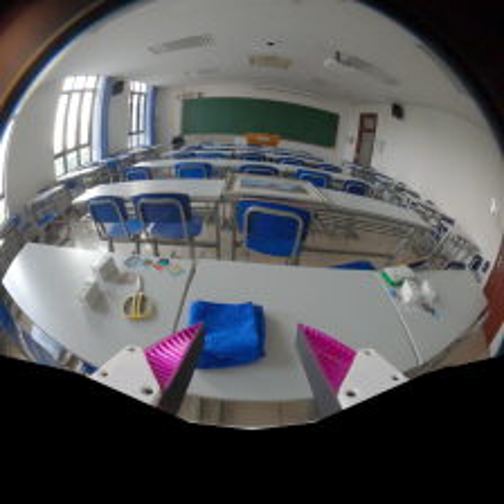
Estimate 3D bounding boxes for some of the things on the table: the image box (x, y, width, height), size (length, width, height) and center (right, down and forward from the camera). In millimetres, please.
- blue folded towel: [189, 302, 77, 67], [154, 141, 52], [-48, 159, 367] mm

